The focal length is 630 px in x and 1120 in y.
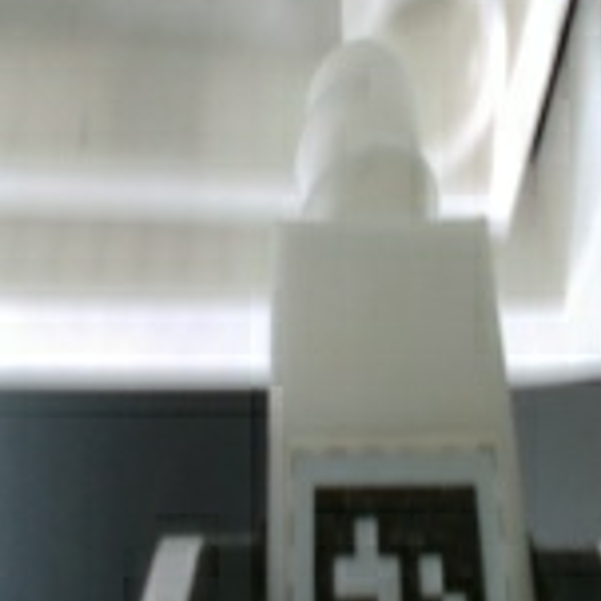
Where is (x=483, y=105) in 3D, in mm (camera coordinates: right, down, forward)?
(40, -24, 135)

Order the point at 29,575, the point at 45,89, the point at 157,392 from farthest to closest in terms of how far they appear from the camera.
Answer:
1. the point at 29,575
2. the point at 157,392
3. the point at 45,89

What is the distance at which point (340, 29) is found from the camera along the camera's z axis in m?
0.15

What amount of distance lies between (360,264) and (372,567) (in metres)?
0.02

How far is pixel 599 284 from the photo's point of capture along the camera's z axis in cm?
15.5

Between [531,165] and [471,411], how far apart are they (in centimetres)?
10.4

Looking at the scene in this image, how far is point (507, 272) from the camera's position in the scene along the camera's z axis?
161mm

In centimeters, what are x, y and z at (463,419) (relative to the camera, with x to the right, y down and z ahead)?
(2.0, 0.8, 7.7)

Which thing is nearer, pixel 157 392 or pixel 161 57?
pixel 161 57

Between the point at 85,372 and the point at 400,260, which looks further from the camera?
the point at 85,372

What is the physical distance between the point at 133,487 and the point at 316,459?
18.9cm

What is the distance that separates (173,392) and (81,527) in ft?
0.23

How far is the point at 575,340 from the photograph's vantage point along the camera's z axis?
16.7 cm

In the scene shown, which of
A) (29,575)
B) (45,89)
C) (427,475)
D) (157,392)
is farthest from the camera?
(29,575)

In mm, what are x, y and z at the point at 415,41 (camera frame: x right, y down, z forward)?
(26, -33, 139)

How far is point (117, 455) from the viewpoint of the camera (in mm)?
241

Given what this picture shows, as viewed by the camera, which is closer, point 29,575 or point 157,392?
point 157,392

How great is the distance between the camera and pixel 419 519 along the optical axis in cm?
7.4

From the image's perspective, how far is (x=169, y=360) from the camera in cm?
16.7

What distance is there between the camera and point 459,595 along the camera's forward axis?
0.07 metres

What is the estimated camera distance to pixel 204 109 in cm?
14.8

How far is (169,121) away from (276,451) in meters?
0.08

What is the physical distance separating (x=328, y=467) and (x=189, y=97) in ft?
0.29
